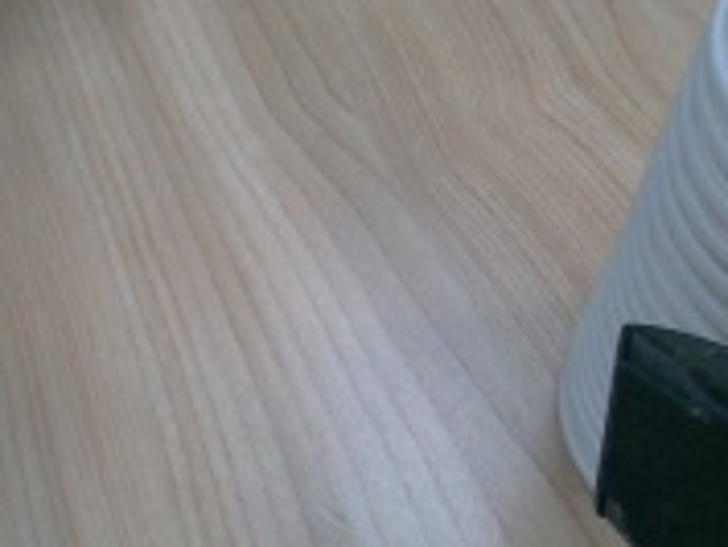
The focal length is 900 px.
Which has the lower depth value, point (717,30) or point (561,166)? -> point (717,30)
If I'm looking through this camera, how far away is point (507,195)? Round it. -> 24 centimetres
What's the depth to point (401,203)? Round it. -> 24 centimetres
